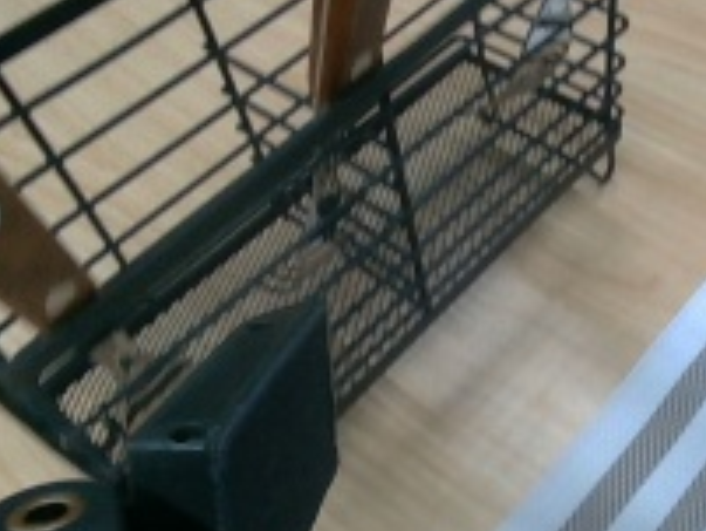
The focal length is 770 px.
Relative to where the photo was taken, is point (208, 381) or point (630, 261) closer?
point (208, 381)

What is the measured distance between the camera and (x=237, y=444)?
0.072m

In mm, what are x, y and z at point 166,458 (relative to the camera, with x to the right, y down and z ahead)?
(-16, 17, 69)

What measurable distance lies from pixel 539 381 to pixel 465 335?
1.28 inches

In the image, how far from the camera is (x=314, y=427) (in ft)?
0.303

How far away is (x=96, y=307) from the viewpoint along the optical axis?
148 millimetres

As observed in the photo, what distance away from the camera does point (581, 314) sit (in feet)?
0.867

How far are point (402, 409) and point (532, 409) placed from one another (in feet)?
0.144

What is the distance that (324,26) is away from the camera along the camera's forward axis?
6.01 inches

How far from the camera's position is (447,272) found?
0.911ft

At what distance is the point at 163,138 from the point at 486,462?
0.728ft

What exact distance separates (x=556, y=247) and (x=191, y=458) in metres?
0.237

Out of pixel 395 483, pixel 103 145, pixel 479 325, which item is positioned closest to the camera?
pixel 395 483

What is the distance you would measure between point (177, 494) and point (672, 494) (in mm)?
191

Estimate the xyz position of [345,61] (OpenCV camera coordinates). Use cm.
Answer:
(-0.1, -4.1, 15.9)

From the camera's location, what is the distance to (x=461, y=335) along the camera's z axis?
27.0cm

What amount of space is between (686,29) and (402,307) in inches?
8.12

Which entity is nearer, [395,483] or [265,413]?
[265,413]

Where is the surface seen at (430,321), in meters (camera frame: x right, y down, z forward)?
(0.027, 0.019, 0.261)

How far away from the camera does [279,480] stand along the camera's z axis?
8.2 centimetres

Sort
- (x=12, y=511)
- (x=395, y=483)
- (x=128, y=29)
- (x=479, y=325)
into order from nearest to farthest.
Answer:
(x=12, y=511)
(x=395, y=483)
(x=479, y=325)
(x=128, y=29)

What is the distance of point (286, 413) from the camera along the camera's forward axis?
0.277 ft

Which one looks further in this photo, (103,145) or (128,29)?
(128,29)
